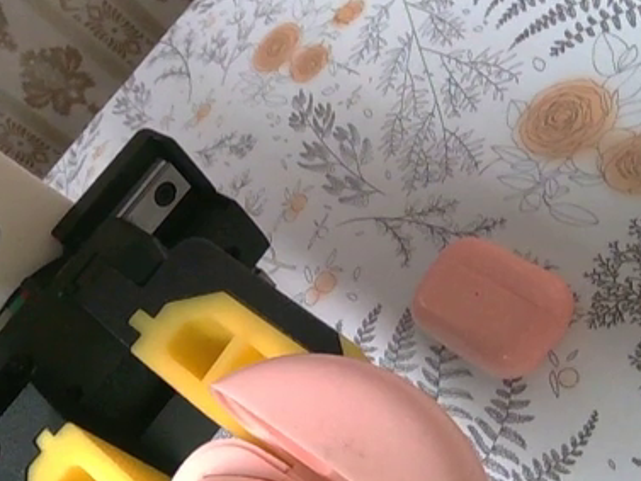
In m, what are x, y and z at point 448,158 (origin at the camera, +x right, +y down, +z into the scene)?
(0.060, -0.038, 0.330)

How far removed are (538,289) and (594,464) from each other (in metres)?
0.063

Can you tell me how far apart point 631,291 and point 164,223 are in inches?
7.12

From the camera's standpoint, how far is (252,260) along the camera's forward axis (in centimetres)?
16.5

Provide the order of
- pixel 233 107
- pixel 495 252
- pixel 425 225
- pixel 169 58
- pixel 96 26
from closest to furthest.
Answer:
pixel 495 252, pixel 425 225, pixel 233 107, pixel 169 58, pixel 96 26

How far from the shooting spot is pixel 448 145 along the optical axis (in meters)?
0.334

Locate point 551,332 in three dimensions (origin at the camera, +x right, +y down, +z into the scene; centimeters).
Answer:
(8.3, 3.4, 25.0)

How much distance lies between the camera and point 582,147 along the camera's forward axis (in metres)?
0.293

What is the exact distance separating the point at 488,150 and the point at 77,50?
436 mm

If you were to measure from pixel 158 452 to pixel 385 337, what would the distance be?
163 mm

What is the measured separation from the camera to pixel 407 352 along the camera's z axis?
0.957 ft

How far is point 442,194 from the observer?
1.056 feet

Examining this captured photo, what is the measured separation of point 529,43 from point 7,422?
0.297m

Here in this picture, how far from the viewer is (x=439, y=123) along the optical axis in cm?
34.3

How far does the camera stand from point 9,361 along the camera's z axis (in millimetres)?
126

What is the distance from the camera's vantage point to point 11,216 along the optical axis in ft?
0.441

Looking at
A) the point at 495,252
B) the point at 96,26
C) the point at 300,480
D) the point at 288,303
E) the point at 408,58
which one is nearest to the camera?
the point at 300,480

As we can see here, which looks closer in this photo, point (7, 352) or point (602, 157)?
point (7, 352)

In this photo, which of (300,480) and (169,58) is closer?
(300,480)

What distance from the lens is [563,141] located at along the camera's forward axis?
0.983ft

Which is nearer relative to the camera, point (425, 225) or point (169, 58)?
point (425, 225)

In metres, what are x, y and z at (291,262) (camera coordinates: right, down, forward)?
(-0.016, 0.012, 0.355)

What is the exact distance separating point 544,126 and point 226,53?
10.28 inches
